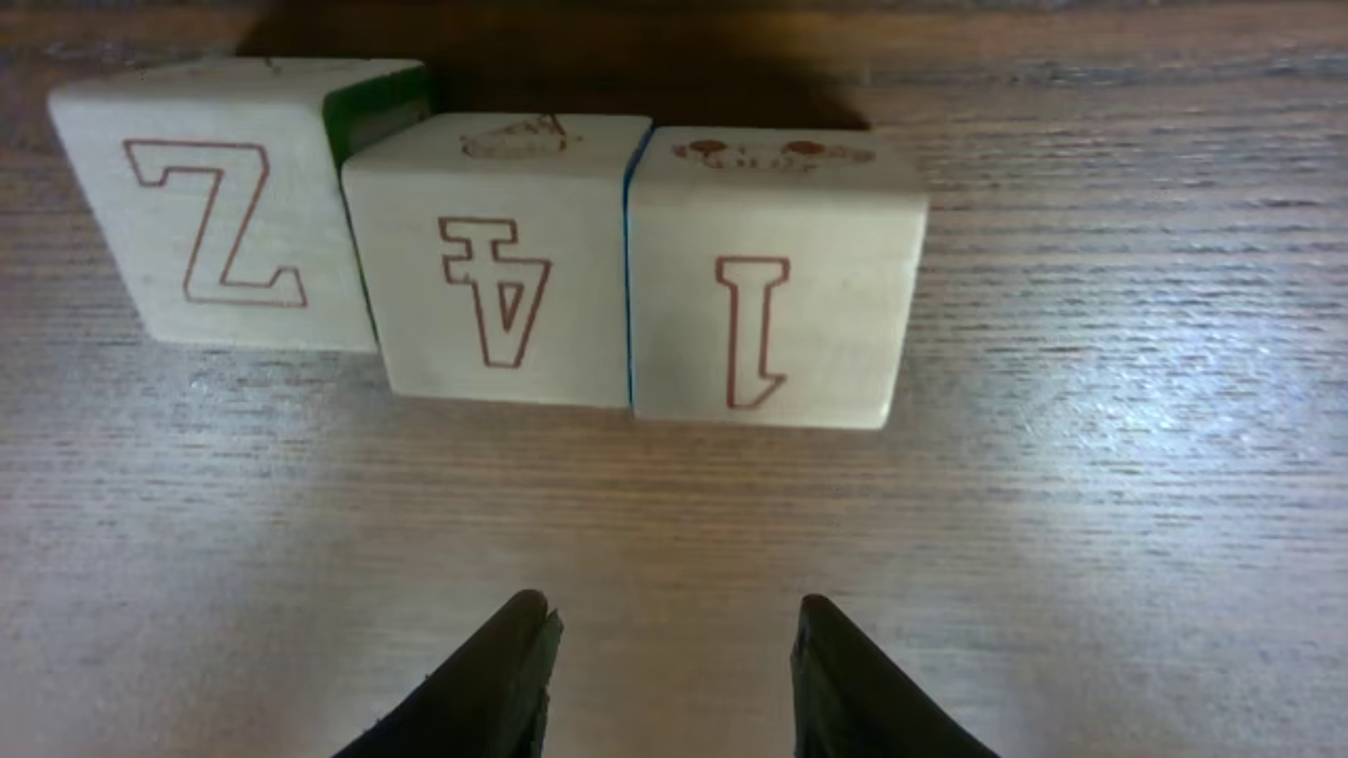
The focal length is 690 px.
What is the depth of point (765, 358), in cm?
8.0
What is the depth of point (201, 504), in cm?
14.5
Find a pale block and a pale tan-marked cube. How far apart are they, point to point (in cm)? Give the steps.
Pale block: pixel (485, 196), depth ≈ 7.2 cm
Pale tan-marked cube: pixel (774, 213), depth ≈ 7.1 cm
Difference in the image plane ≈ 3.0 cm
Depth difference = 7.2 − 7.1 = 0.1 cm
Distance = √(difference in the image plane² + depth difference²) = √(3.0² + 0.1²) = 3.0 cm
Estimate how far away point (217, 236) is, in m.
0.079
